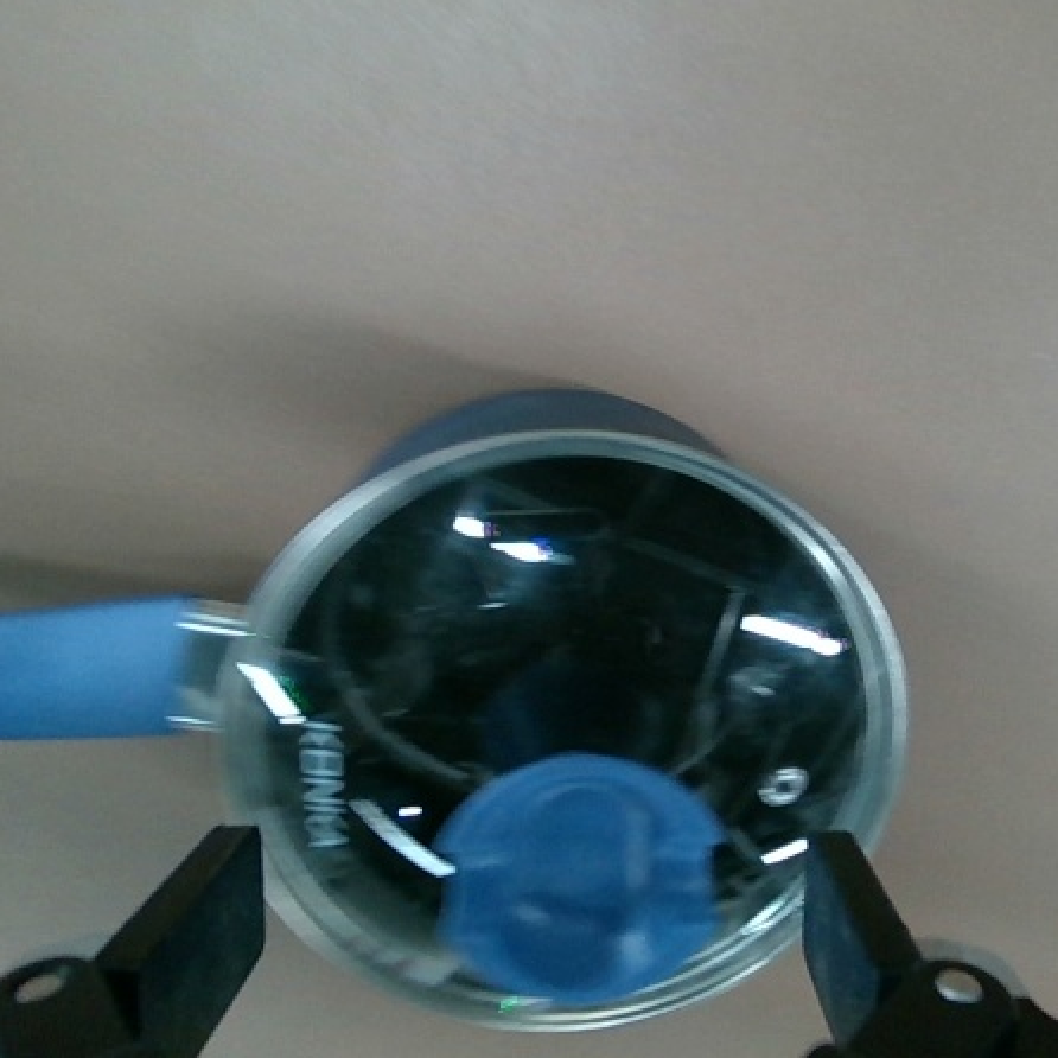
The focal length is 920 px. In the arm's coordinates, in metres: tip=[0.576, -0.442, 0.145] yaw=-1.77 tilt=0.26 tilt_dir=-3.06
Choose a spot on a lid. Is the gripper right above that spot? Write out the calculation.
Lid: at (544, 648)
Going straight down, the gripper lands at: (532, 656)
Error right in the picture: about 0.003 m
Error up in the picture: about 0.002 m
Picture right, in the arm's axes = (cos(yaw), sin(yaw)) = (cos(-1.77), sin(-1.77)) = (-0.198, -0.980)
Picture up, in the arm's axes = (-sin(yaw), cos(yaw)) = (0.980, -0.198)
Move = error right * picture right + error up * picture up = 0.003 * (-0.198, -0.980) + 0.002 * (0.980, -0.198) = (0.001, -0.003) m
Target = tip + move = (0.576, -0.442) + (0.001, -0.003) = (0.577, -0.445) m
Length of the move = sqrt(0.001^2 + (-0.003)^2) = 0.003 m
Lined up (within 0.02 m)? 0.003 < 0.02, so yes
